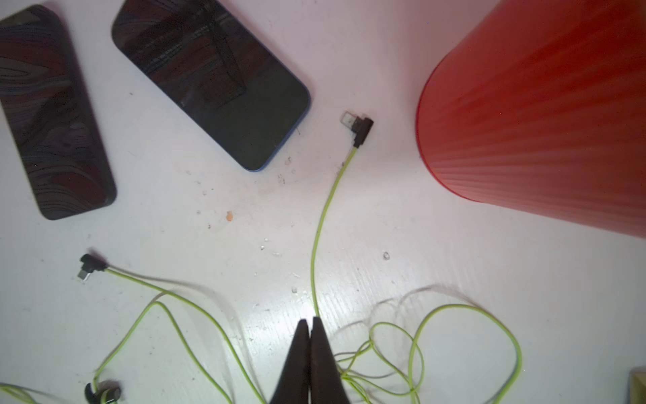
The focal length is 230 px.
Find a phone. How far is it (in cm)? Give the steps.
Position in the image: (185, 41)
Endpoints: (175, 103), (246, 29)
Size in the image = sqrt((246 - 175)^2 + (103 - 29)^2) = 103 px
Real size: about 7.4 cm
Distance from the camera = focal length * real size / size in the image = 230 * 7.4 / 103 = 16.5 cm
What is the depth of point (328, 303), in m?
0.18
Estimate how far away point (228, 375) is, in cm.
20.2
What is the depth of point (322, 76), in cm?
16.7
